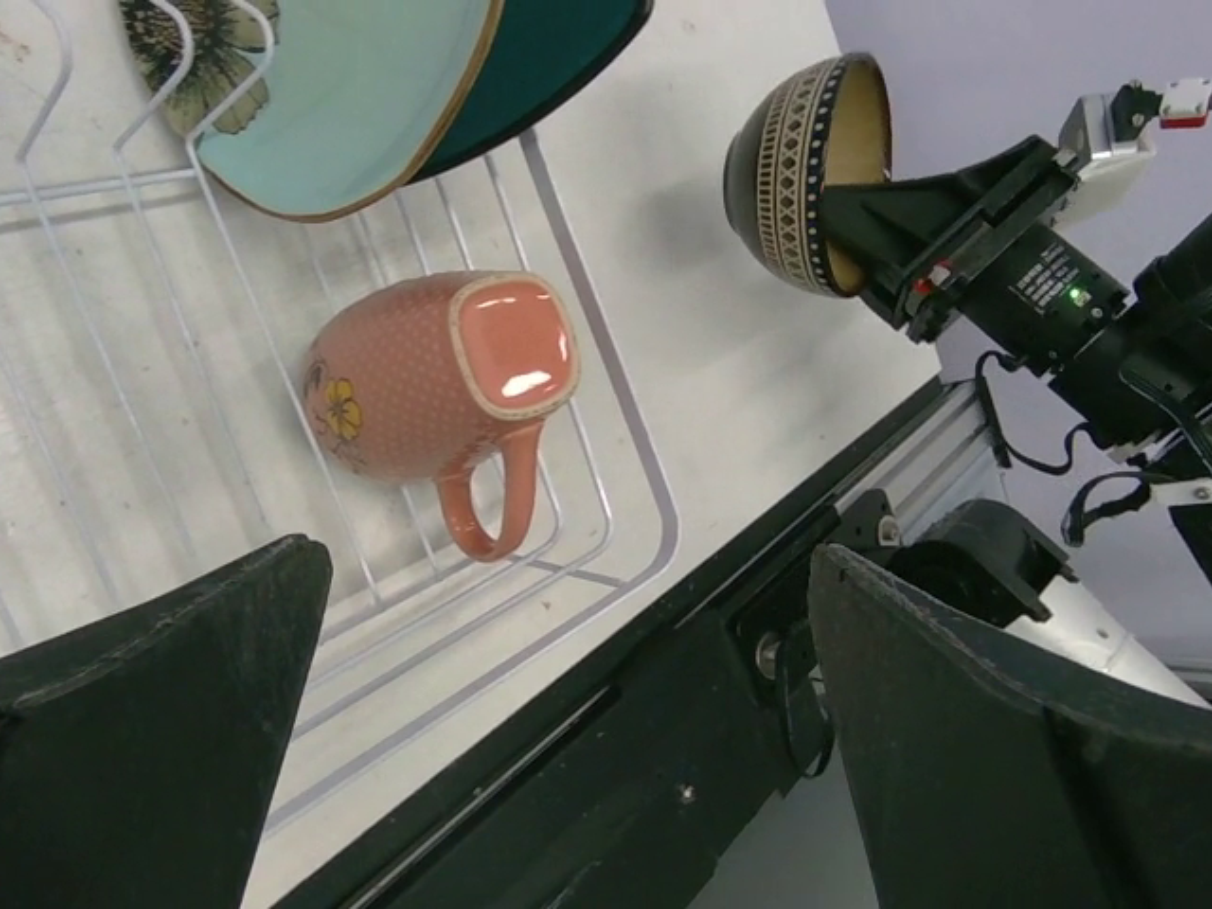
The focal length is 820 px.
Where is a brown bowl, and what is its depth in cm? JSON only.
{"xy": [811, 142], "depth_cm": 35.9}
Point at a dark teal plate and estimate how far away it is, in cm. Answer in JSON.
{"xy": [559, 42], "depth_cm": 27.1}
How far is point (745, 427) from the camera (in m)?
0.551
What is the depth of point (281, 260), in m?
0.362
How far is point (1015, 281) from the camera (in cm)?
39.2
